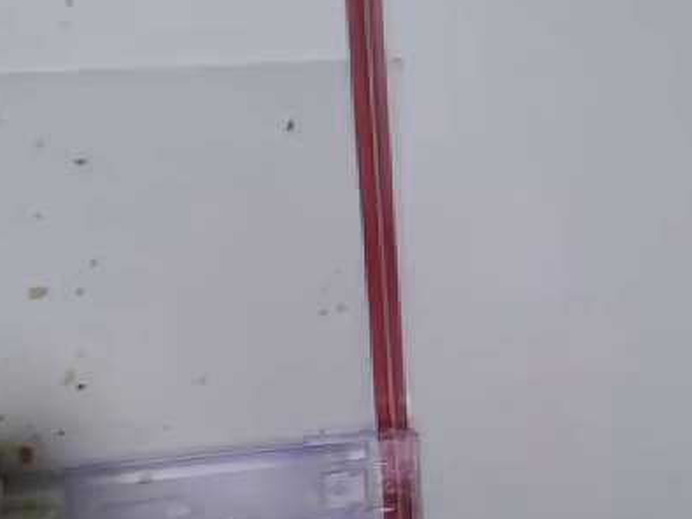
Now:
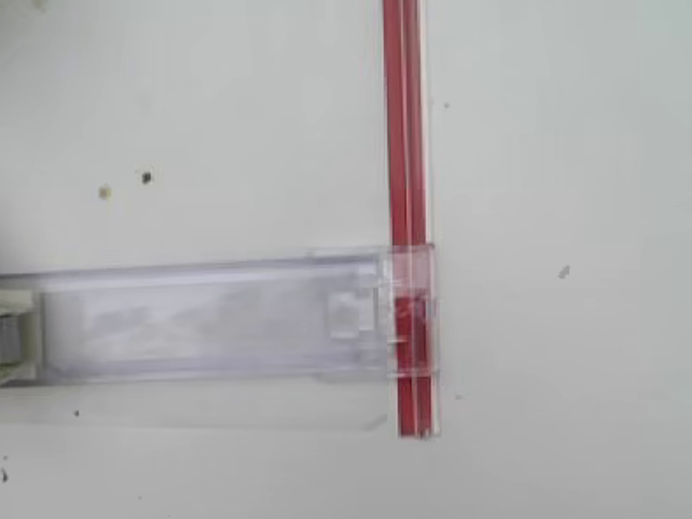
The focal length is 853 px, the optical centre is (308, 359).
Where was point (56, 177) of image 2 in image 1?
out of view
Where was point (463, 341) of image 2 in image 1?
out of view
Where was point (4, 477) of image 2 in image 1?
out of view
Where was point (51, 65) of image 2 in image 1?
out of view
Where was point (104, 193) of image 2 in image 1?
out of view
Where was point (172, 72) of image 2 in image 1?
out of view
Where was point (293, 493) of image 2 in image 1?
out of view
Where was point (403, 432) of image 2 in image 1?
out of view
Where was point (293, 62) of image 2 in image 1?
out of view
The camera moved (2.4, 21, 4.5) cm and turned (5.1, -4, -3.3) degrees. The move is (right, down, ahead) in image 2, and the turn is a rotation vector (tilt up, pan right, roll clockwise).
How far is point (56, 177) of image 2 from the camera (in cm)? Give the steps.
In image 1: out of view, so can't triangulate
Depth by eye ≈ 25.2 cm
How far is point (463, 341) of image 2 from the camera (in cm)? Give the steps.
In image 1: out of view, so can't triangulate
Depth by eye ≈ 25.4 cm
